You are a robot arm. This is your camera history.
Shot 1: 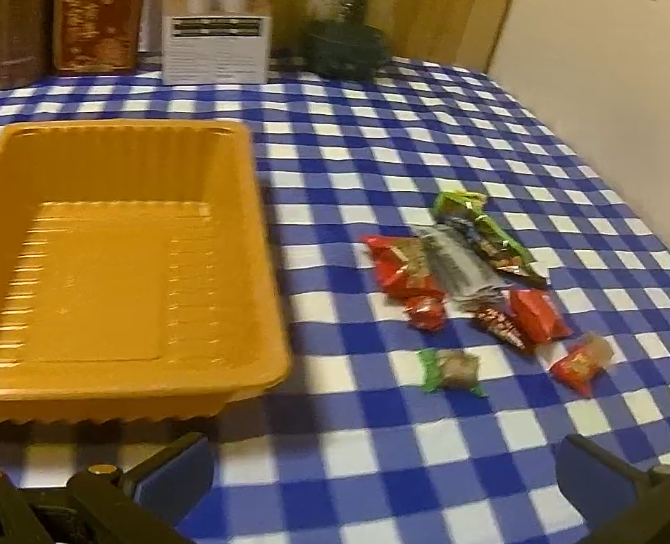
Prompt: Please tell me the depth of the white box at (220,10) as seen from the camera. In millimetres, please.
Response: ~574 mm.

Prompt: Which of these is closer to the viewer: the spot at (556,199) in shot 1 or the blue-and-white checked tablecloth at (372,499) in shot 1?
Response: The blue-and-white checked tablecloth at (372,499) in shot 1.

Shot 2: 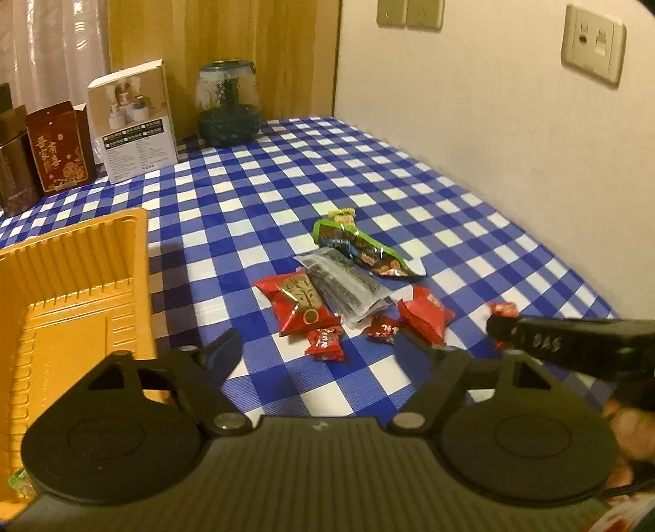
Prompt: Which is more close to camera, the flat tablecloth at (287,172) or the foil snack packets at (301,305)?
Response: The foil snack packets.

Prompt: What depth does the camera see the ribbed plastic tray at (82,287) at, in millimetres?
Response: ~251 mm.

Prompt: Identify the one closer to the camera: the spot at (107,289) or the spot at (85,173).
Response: The spot at (107,289).

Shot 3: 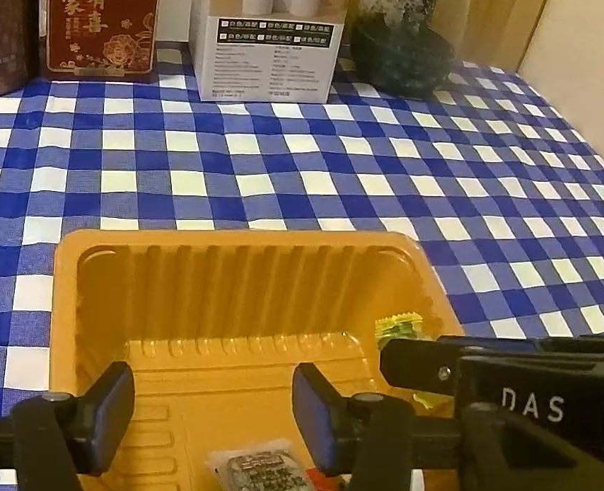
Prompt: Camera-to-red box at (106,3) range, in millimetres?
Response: ~425 mm.

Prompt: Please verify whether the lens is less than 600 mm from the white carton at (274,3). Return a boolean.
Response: True

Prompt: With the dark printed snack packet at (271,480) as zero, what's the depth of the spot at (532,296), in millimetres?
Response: ~189 mm.

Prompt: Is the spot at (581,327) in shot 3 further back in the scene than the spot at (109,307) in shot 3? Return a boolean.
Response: True

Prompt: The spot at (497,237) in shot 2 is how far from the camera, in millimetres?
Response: ~351 mm.

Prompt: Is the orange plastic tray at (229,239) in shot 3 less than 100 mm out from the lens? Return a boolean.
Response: False

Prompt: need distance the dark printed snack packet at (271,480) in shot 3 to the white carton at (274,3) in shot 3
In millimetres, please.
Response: ~392 mm.

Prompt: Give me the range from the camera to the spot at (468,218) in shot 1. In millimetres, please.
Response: ~422 mm.

